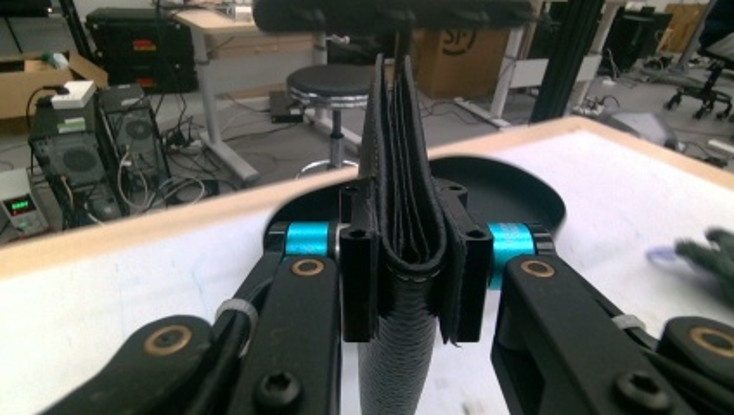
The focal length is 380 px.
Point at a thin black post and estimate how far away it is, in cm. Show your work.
Pixel: (579, 25)
Endpoints: (550, 55), (578, 65)
Apparent span = √((578 - 550)² + (65 - 55)²) = 30 px
True span ≈ 9.7 cm
Depth = focal length · true span / apparent span = 380 · 9.7 / 30 = 122.9 cm
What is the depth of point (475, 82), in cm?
260.3
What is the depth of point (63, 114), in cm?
121.0
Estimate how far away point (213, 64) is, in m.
1.637
